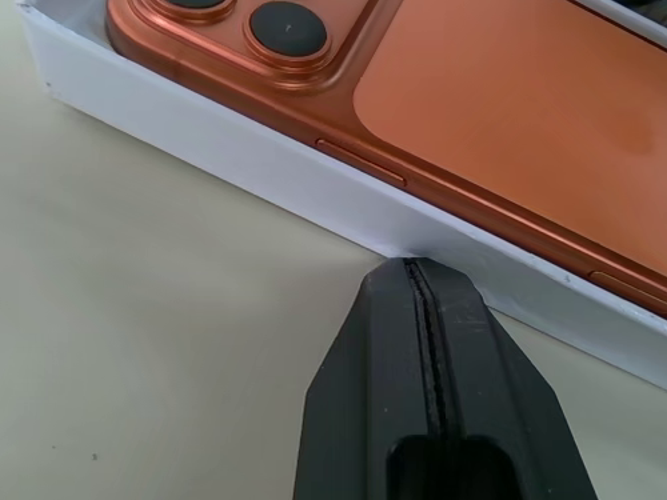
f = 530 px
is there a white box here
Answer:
Yep
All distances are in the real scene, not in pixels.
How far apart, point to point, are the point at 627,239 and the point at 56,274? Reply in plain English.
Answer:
Measured in 3D, the distance from the point at 627,239 to the point at 56,274 is 0.095 m.
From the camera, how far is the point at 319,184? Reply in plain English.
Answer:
Along the camera's viewing axis, the point at 319,184 is 0.087 m out.
